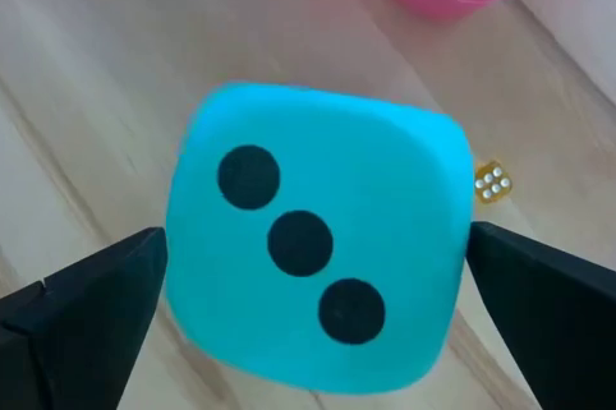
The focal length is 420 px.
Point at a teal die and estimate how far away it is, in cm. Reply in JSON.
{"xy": [321, 194], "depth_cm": 10.4}
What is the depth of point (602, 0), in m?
0.161
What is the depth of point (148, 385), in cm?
20.8
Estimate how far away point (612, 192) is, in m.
0.163
